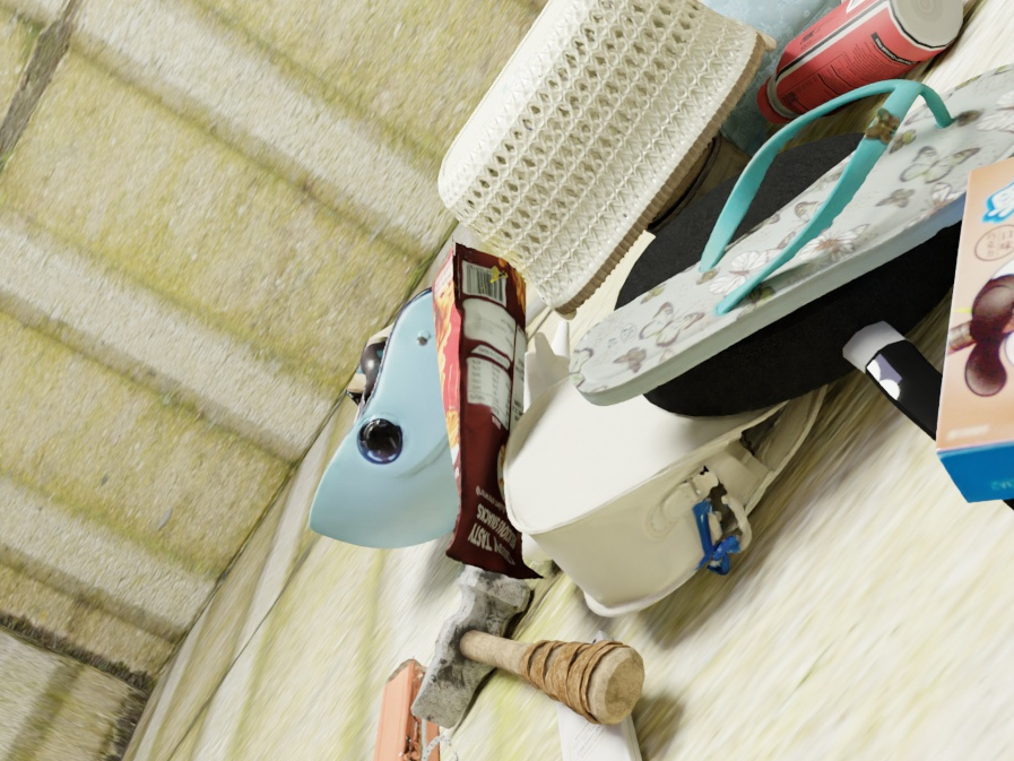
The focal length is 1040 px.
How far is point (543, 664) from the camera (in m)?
0.626
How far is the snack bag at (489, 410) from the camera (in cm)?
67.4
